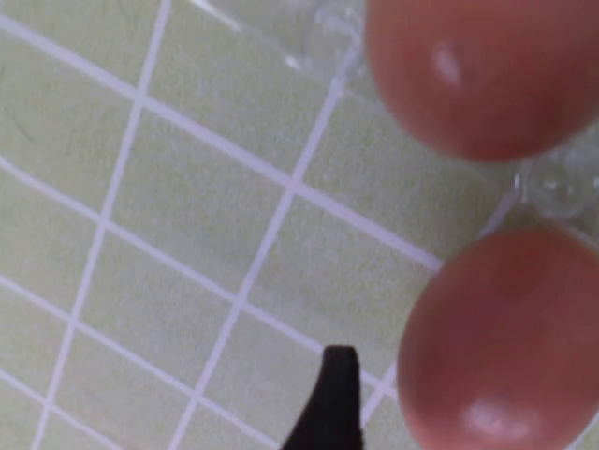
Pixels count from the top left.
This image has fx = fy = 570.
The surface at (449, 219) and the surface at (115, 260) are 10.2 cm apart.
Of the surface at (577, 72) and the surface at (268, 333), the camera is closer to the surface at (577, 72).
The range from the camera to the surface at (576, 126) is 8.9 cm.
Measured from the camera, the surface at (449, 219) is 14.2 cm away.
The surface at (146, 350) appears at a camera distance of 18.7 cm.
